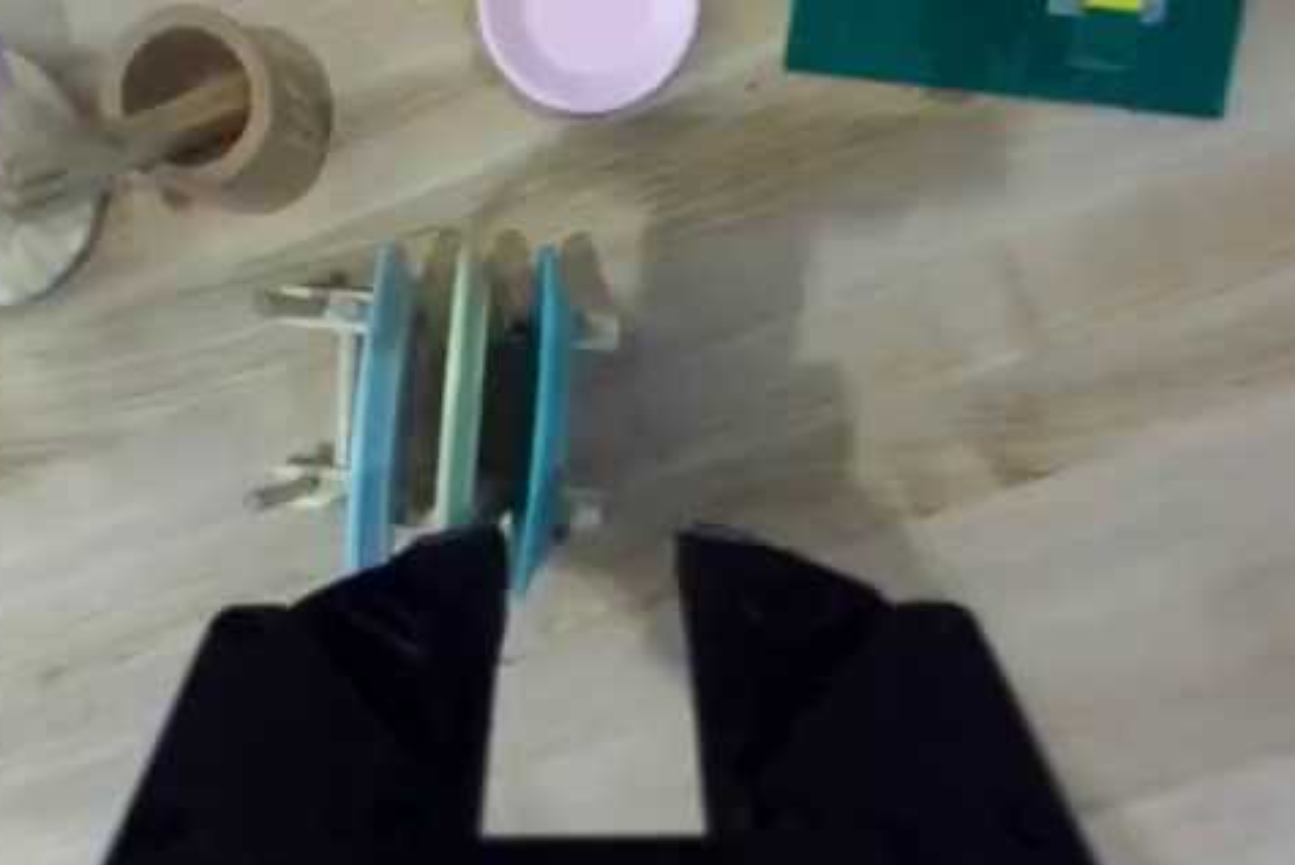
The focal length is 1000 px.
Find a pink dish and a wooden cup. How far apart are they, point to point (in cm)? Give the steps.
Pink dish: pixel (590, 45), depth ~ 36.5 cm
Wooden cup: pixel (222, 102), depth ~ 33.7 cm
Difference in the image plane ~ 12.9 cm
Depth difference = 36.5 - 33.7 = 2.8 cm
Total distance = sqrt(difference in the image plane**2 + depth difference**2) = sqrt(12.9**2 + 2.8**2) = 13.2 cm
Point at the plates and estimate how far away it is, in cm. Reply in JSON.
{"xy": [456, 410], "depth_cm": 27.6}
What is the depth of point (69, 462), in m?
0.40
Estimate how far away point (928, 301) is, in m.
0.38
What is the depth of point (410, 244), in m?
0.39
